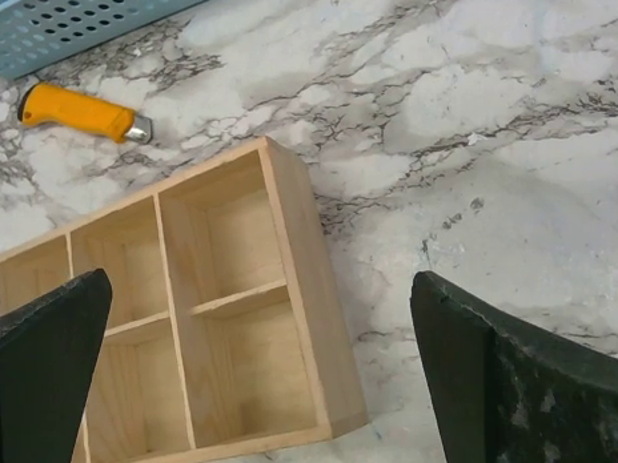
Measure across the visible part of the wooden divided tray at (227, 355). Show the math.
Real span ≈ 15.6 cm
Edge pixels: (140, 192), (208, 459)
Span in pixels = √((208 − 140)² + (459 − 192)²) = 276 px
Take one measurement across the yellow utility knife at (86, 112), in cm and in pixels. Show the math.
Real span ≈ 2.9 cm
Edge pixels: (83, 131), (90, 95)
Span in pixels = √((90 − 83)² + (131 − 95)²) = 37 px
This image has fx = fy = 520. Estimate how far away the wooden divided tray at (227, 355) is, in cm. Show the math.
Distance = focal length × real span ÷ span in pixels = 520 × 15.6 ÷ 276 = 29.4 cm
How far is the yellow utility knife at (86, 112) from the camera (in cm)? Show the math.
Distance = focal length × real span ÷ span in pixels = 520 × 2.9 ÷ 37 = 40.8 cm
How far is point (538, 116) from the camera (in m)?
0.274
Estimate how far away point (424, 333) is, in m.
0.137
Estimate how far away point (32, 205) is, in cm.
45.2
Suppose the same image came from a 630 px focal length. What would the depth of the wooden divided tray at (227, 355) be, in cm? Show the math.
Distance = focal length × real span ÷ span in pixels = 630 × 15.6 ÷ 276 = 35.6 cm
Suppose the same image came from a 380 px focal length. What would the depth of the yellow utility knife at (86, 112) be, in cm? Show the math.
Distance = focal length × real span ÷ span in pixels = 380 × 2.9 ÷ 37 = 29.8 cm
